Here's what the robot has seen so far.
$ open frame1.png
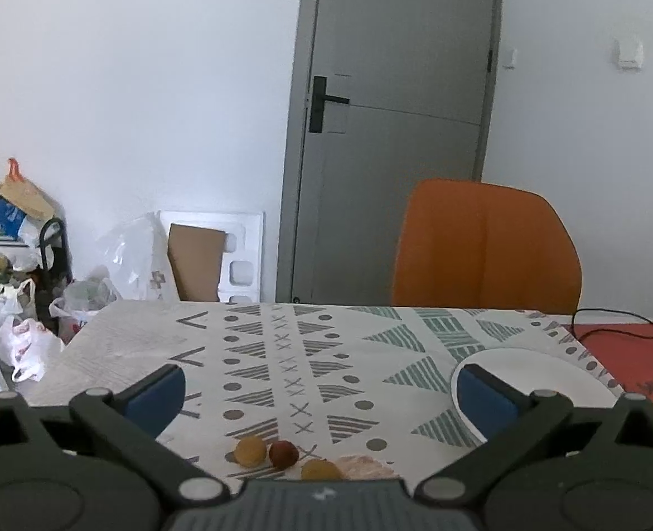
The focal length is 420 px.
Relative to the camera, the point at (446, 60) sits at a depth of 162 centimeters.
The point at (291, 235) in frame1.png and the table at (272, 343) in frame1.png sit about 135 centimeters from each other.
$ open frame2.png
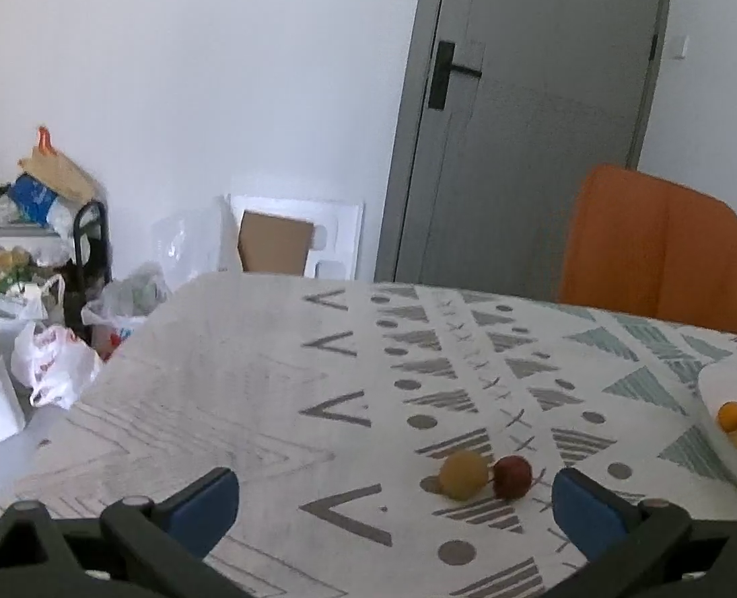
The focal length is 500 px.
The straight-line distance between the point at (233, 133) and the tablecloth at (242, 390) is 147 centimeters.
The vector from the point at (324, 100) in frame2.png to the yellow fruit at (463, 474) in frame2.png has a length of 154 centimeters.
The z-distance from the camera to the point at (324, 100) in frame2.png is 158 centimeters.
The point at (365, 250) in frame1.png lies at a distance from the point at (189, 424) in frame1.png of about 159 centimeters.
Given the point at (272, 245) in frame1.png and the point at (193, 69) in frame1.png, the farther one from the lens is the point at (272, 245) in frame1.png.
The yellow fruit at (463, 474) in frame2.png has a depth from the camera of 25 centimeters.
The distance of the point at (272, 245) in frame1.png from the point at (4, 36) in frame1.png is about 170 centimeters.
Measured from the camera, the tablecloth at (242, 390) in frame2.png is 32 centimeters away.
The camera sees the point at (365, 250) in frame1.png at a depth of 189 centimeters.
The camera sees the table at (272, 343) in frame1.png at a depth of 50 centimeters.
